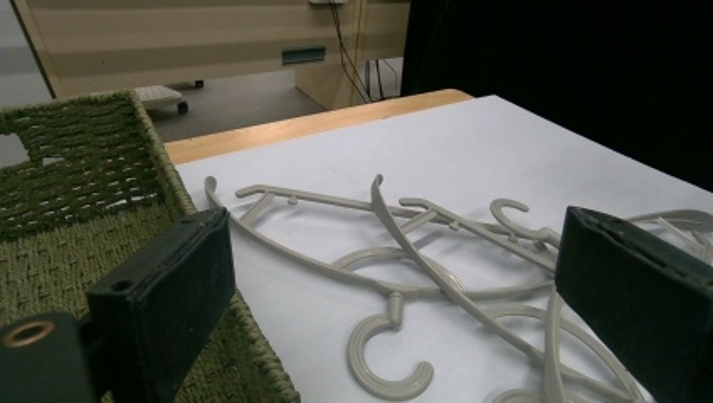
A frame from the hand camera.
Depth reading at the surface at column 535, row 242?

Around 376 millimeters.

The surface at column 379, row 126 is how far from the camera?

Around 573 millimeters.

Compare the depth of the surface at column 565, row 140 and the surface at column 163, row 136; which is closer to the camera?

The surface at column 565, row 140.

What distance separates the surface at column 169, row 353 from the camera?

Around 65 millimeters.

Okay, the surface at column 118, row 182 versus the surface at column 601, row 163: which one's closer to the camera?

The surface at column 118, row 182.

